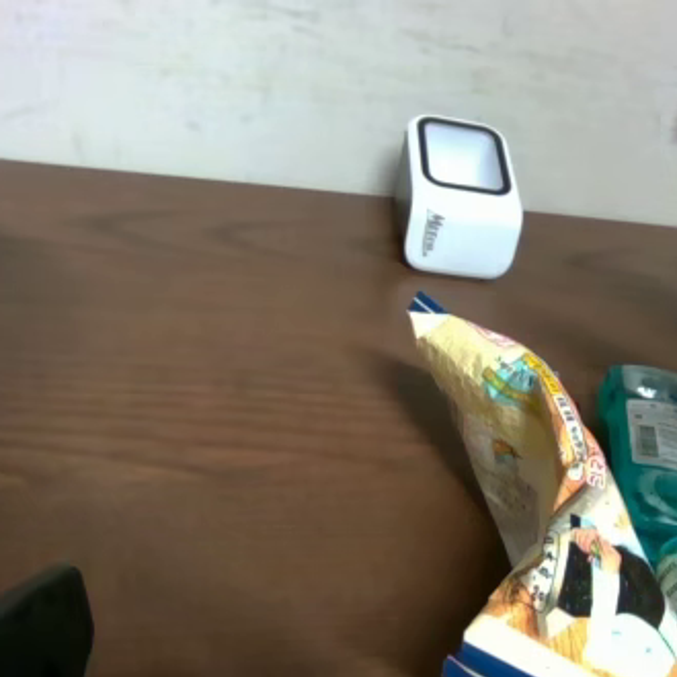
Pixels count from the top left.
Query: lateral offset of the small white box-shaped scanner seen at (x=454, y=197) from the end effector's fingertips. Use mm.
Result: 38 to the right
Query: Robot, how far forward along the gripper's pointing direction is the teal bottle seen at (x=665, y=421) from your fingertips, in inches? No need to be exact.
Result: 10
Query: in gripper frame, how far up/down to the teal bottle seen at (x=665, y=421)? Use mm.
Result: 112 down
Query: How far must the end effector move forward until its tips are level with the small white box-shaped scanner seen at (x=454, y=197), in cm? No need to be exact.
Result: 43
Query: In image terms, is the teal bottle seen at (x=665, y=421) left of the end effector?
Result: no
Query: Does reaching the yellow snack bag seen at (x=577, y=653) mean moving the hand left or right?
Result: right
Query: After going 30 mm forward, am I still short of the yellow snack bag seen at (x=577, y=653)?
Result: yes
